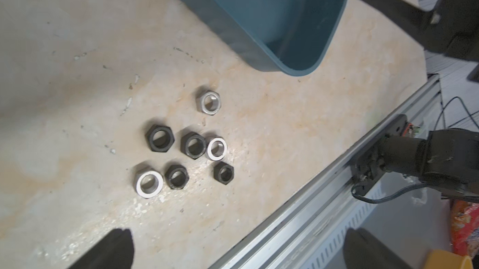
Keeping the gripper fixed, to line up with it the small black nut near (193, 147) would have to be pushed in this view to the right.
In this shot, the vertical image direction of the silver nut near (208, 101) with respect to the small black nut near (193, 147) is up.
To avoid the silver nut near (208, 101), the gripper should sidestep right.
